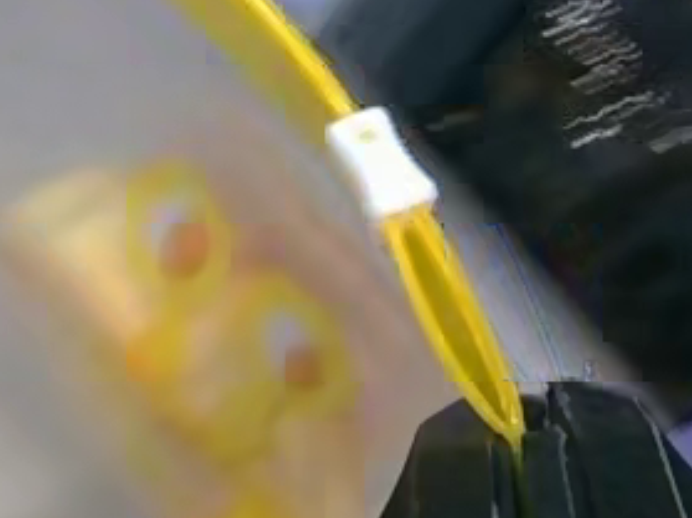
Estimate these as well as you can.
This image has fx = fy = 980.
pixel (422, 459)-pixel (383, 6) closer to camera:
pixel (422, 459)
pixel (422, 231) depth (from camera):
8.0cm
depth reading for pixel (442, 472):
7.7cm
lens-to-pixel (403, 496) distance:
7.5cm
camera-to-pixel (589, 472) distance:
7.4cm
line length pixel (422, 231) to pixel (383, 6):
73.3cm
